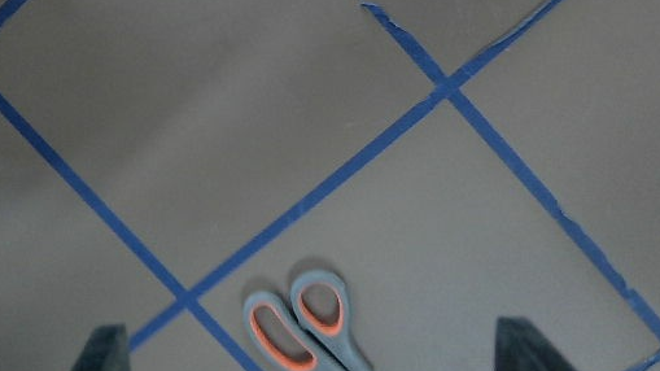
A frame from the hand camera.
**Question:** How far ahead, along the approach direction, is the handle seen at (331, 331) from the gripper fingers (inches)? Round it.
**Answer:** Around 10 in to go.

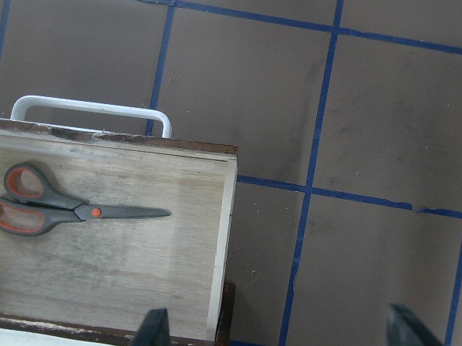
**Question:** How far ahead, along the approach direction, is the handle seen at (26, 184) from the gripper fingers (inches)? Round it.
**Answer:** Around 10 in to go.

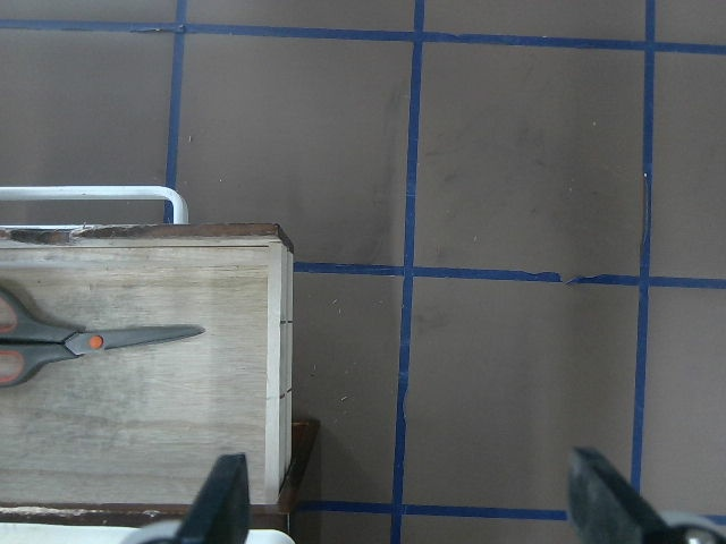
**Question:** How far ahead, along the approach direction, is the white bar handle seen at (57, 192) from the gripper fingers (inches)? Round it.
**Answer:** Around 10 in to go.

